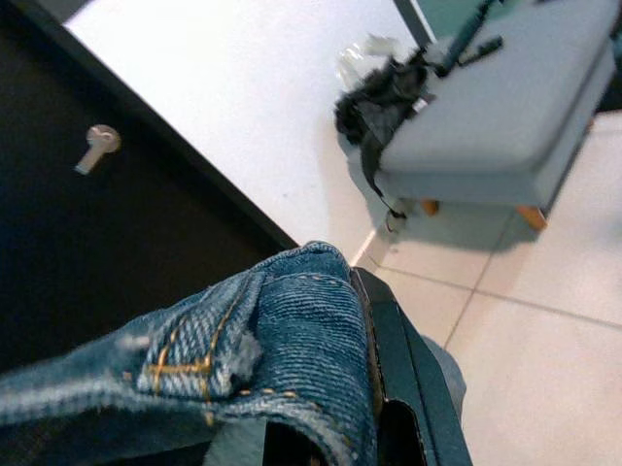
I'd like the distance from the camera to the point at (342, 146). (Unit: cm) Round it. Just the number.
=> 117
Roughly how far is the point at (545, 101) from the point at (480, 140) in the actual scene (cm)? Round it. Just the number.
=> 15
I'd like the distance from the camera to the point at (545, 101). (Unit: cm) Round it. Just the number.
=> 81
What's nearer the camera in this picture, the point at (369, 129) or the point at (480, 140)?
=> point at (480, 140)
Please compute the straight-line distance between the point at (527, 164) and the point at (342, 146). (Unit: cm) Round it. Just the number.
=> 52
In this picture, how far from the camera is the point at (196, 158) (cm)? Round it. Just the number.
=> 92
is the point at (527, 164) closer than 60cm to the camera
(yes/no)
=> no
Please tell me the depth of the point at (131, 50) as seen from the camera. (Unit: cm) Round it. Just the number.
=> 84
